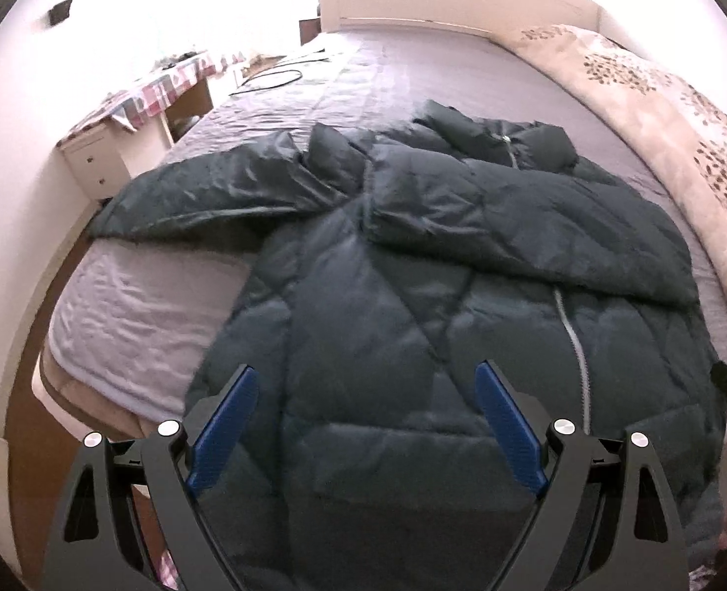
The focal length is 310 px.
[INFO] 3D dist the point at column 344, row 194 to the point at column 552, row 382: 8.4 in
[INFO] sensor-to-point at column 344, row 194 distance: 9.7 in
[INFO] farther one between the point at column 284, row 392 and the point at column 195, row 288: the point at column 195, row 288
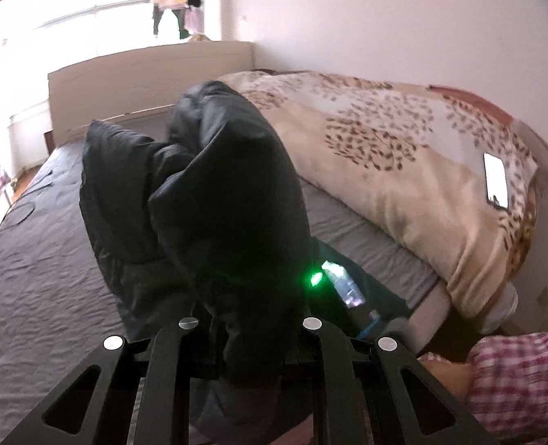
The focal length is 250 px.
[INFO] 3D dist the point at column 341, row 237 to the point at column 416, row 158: 12.0 in
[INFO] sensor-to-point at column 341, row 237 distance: 19.0 in
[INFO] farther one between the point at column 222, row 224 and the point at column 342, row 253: the point at column 342, row 253
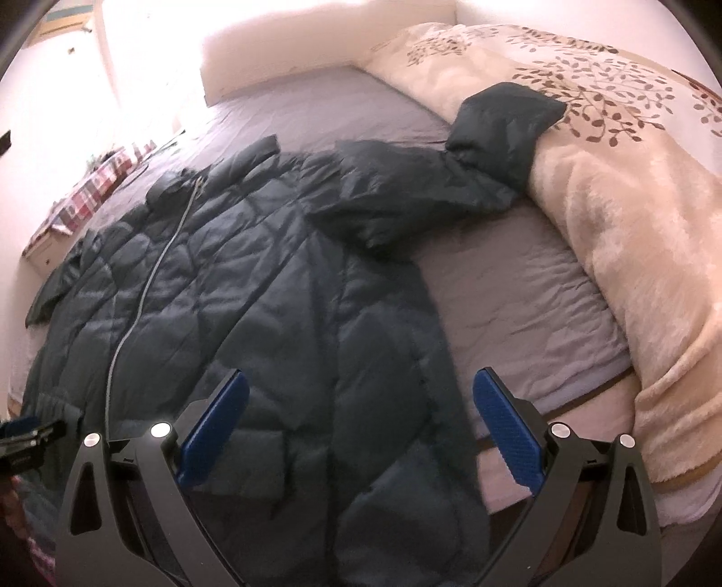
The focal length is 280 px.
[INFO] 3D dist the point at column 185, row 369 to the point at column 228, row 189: 9.8 in
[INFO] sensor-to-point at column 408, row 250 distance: 9.5 in
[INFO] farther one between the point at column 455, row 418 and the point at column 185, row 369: the point at column 185, row 369
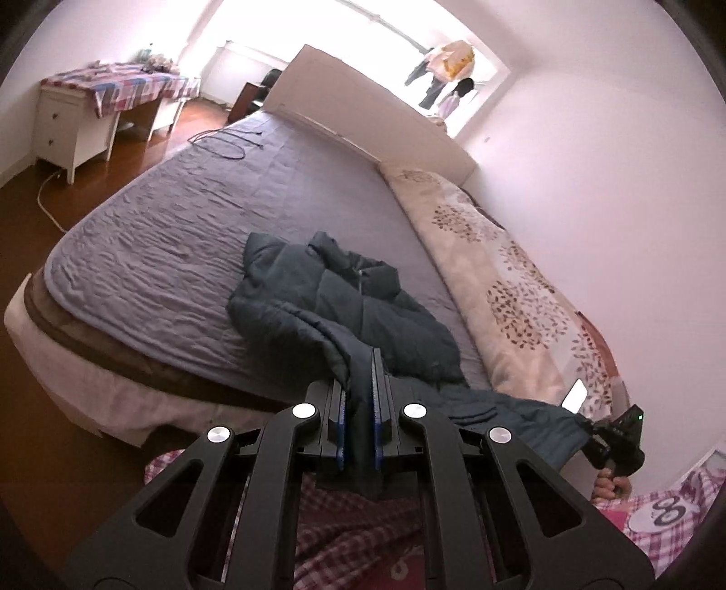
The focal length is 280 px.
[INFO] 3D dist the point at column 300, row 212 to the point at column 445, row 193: 41.5 in
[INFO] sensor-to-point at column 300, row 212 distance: 28.6 in
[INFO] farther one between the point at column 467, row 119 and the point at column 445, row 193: the point at column 467, row 119
